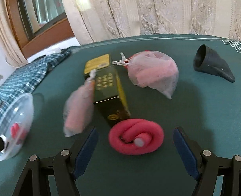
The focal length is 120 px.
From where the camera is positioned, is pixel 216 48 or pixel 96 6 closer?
pixel 216 48

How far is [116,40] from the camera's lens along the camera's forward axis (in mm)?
449

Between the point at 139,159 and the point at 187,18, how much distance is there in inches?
17.03

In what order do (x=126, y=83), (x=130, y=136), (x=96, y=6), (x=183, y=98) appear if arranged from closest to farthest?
(x=130, y=136) < (x=183, y=98) < (x=126, y=83) < (x=96, y=6)

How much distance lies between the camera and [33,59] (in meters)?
0.799

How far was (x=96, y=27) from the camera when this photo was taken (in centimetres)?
44.6

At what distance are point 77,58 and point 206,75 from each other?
0.433m

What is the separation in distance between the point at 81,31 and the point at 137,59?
1.467ft

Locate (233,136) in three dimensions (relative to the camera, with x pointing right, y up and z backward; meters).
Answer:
(0.147, -0.053, -0.102)

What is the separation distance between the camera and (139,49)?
1.126 ft

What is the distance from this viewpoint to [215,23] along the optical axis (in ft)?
0.856

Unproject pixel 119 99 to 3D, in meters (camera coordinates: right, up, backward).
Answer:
(-0.001, -0.002, -0.132)

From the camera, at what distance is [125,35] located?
0.444 m

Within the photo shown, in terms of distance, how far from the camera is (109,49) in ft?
1.317

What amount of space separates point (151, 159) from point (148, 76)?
125 millimetres

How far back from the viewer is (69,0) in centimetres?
36.1

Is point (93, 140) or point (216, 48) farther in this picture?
point (216, 48)
